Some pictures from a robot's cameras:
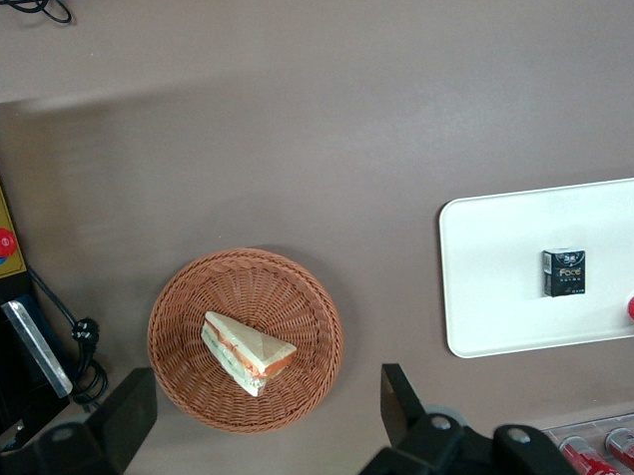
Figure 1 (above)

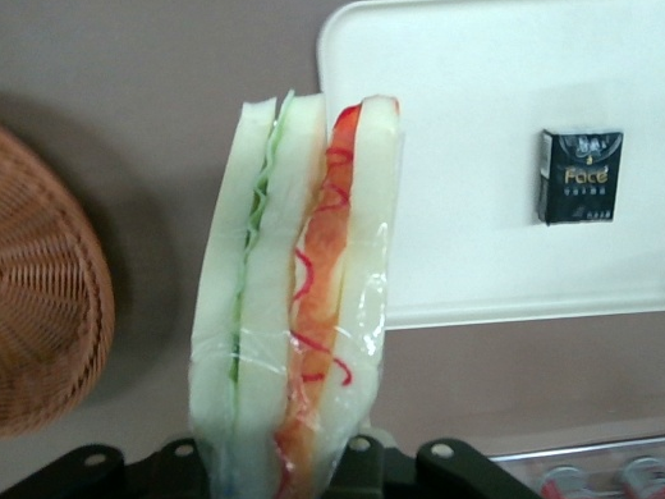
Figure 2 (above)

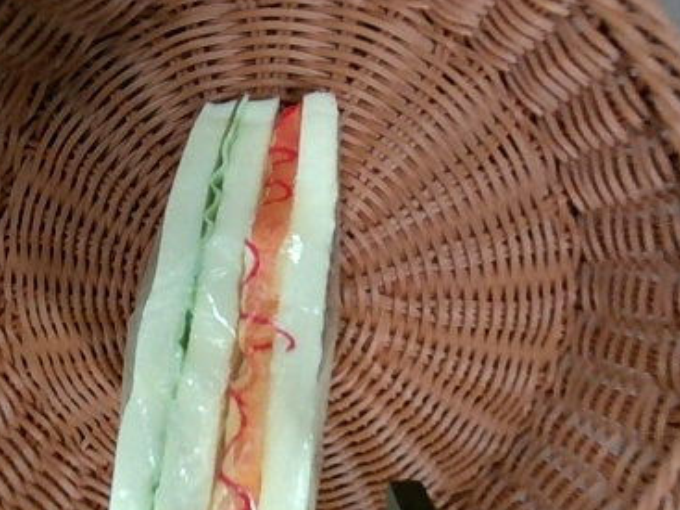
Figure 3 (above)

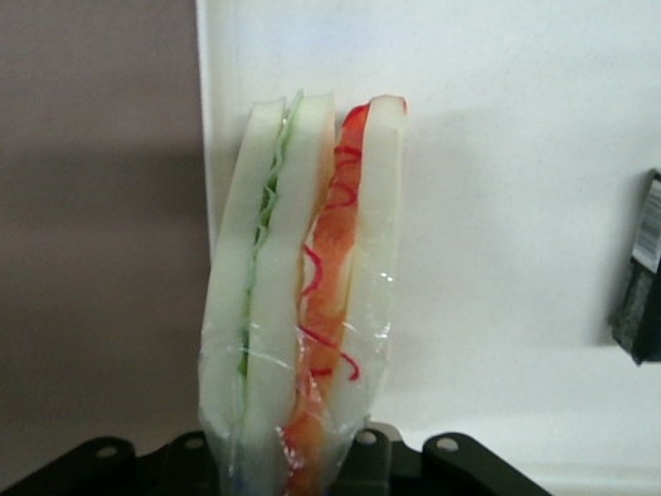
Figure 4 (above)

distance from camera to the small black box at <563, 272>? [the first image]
59.9 cm
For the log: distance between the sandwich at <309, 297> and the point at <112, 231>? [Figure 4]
11.8 cm
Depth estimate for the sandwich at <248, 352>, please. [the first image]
52.7 cm
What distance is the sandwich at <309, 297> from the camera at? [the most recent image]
13.2 cm
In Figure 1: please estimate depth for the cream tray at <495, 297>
63.1 cm
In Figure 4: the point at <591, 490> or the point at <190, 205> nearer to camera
The point at <190, 205>
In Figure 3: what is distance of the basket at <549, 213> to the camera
25.9 cm
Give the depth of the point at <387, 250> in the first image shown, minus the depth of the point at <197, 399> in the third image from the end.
49.8 cm
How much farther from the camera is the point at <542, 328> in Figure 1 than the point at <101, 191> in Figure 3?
38.1 cm
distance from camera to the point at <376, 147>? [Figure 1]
59.7 cm
